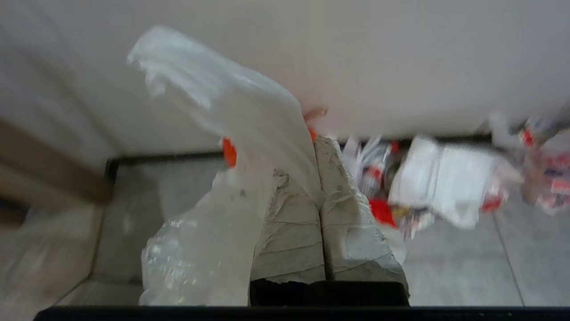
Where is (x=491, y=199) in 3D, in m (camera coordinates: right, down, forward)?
(0.567, 0.100, 0.790)

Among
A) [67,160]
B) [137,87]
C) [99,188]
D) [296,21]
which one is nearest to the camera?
[296,21]

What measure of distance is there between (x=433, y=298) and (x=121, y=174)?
1027 millimetres

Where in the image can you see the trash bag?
(231, 134)

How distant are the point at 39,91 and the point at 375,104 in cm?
78.1

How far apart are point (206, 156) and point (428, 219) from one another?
717 millimetres

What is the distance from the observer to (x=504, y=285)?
0.79 metres

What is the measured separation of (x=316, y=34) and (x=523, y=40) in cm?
41.0

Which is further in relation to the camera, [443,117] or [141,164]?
[141,164]

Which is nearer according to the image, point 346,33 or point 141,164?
point 346,33

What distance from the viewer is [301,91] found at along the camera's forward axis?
0.68 metres

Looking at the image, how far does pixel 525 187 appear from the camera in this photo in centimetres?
85.7

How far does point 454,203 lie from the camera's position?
0.75 m

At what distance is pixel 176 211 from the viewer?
90.9 cm

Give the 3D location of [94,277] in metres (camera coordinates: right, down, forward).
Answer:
(-0.554, 0.331, 0.835)

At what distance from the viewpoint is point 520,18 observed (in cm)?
51.2

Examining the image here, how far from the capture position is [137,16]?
472mm

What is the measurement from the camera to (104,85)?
0.62m
